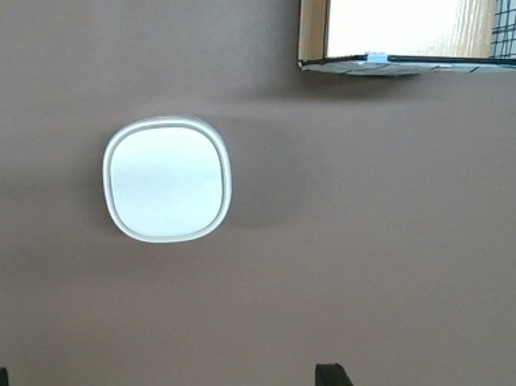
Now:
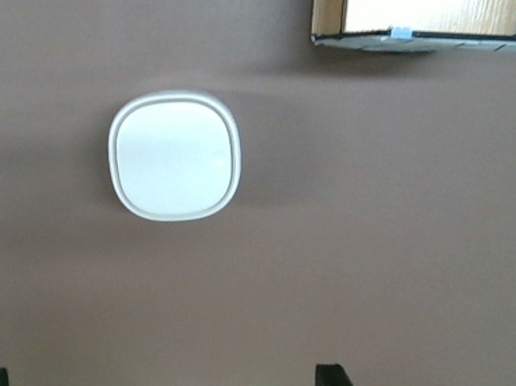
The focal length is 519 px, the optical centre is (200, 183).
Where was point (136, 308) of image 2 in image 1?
[133, 331]
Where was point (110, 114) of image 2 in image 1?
[104, 140]
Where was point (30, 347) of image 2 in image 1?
[28, 372]
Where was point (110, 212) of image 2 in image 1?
[106, 236]
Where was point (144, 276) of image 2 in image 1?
[140, 299]
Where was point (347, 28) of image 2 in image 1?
[329, 54]
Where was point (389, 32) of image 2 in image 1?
[366, 57]
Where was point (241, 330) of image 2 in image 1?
[238, 351]
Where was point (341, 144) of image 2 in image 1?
[330, 165]
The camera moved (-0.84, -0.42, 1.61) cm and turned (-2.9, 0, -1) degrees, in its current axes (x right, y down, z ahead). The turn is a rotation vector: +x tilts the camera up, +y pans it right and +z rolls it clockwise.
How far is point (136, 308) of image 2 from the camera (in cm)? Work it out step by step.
Same point in image 1: (133, 331)
Lens distortion: small
Corrected for the turn = (133, 331) rotated by (2.9, 0, 1) degrees = (132, 302)
Parallax in y = 302 − 308 = -6 px, too small to triangulate
Depth by eye ≈ 71.7 cm
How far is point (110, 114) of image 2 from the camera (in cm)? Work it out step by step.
Same point in image 1: (104, 140)
Lens distortion: small
Corrected for the turn = (104, 140) rotated by (2.9, 0, 1) degrees = (104, 112)
Parallax in x = 104 − 110 = -6 px, too small to triangulate
Depth by eye ≈ 65.7 cm
